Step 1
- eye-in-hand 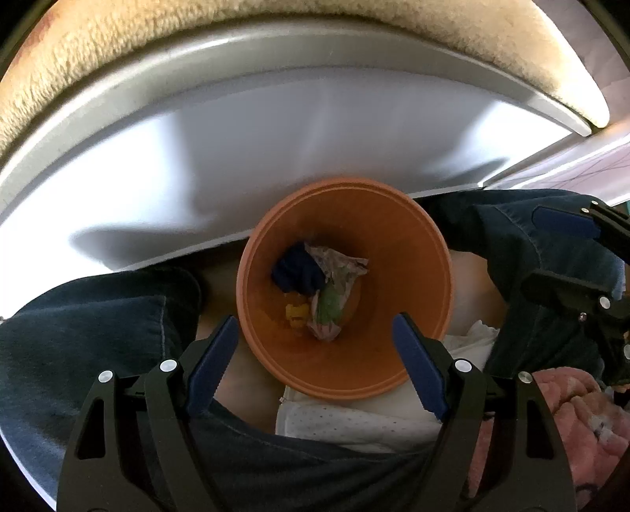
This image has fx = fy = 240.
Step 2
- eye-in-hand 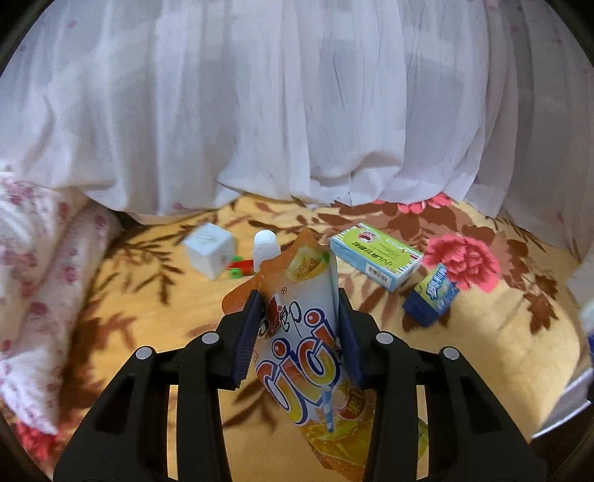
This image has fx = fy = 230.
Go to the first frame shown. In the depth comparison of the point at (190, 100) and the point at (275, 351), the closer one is the point at (190, 100).
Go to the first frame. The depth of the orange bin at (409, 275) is 13 inches.
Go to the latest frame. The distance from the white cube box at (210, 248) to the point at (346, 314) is 11 inches.
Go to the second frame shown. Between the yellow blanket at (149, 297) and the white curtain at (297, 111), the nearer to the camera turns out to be the yellow blanket.
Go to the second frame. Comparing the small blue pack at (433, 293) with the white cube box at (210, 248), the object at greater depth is the white cube box.
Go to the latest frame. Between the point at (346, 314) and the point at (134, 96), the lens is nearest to the point at (346, 314).
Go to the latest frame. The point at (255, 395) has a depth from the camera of 8 inches.
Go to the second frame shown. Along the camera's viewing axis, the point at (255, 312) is 4 inches out.
